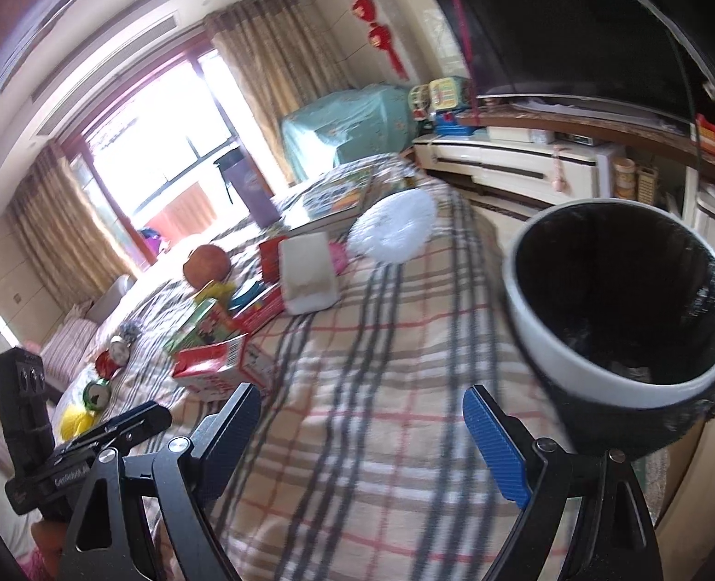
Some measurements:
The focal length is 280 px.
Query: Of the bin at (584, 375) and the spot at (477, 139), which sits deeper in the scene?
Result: spot at (477, 139)
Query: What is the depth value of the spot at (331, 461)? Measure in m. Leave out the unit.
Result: 0.151
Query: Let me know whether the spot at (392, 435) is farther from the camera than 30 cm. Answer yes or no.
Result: no
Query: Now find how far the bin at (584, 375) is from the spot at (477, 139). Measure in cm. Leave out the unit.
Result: 136.8
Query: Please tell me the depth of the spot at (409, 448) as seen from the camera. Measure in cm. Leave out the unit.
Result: 13.6
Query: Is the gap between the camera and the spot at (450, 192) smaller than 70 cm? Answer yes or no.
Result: yes
